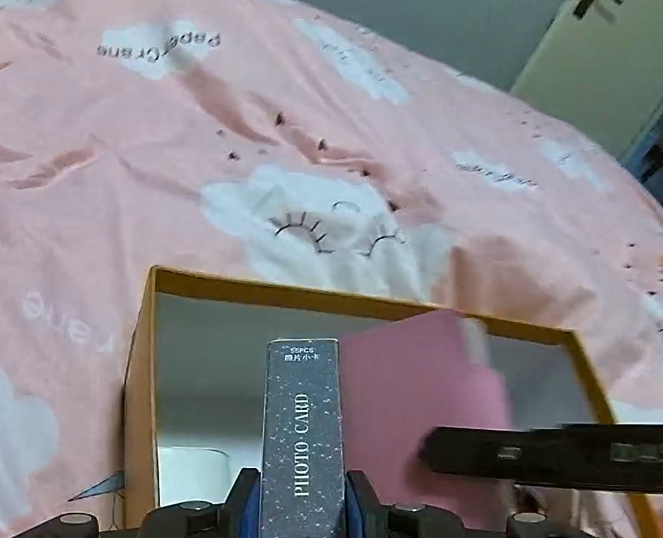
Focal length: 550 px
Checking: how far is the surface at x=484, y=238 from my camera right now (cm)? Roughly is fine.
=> Approx. 50 centimetres
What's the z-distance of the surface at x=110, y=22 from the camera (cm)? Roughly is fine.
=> Approx. 66 centimetres
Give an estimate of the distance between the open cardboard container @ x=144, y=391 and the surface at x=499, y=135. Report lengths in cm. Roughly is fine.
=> Approx. 97 centimetres
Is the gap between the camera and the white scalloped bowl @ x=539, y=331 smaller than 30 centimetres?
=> I don't see the white scalloped bowl anywhere in the frame.
